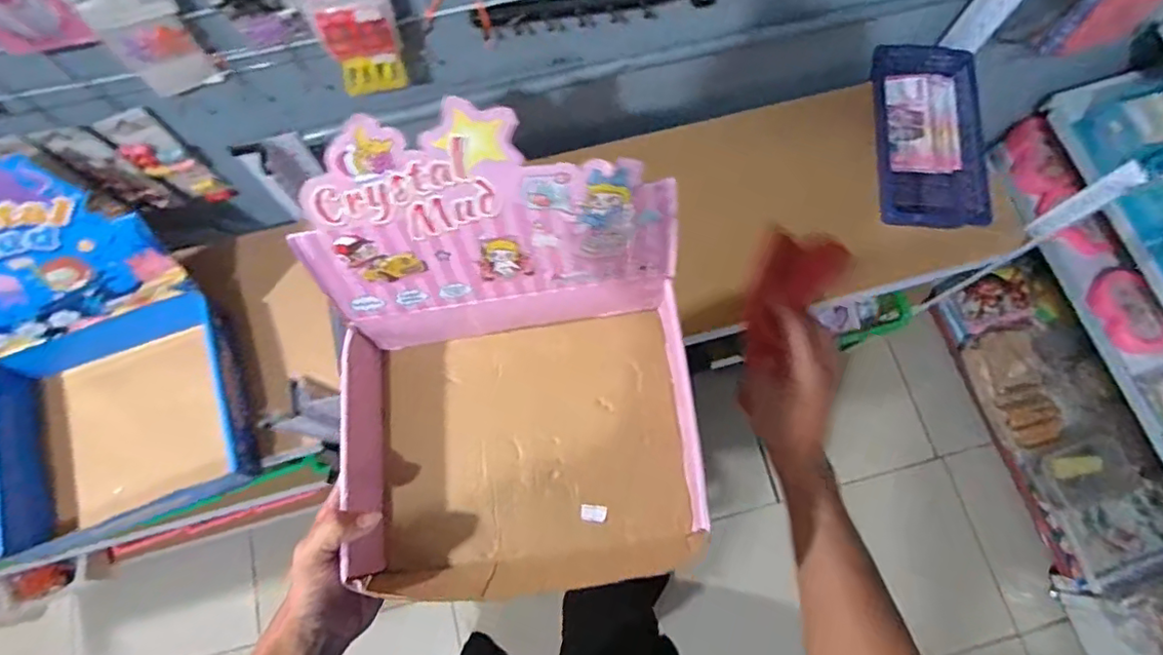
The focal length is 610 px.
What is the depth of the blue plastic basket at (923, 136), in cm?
81.7
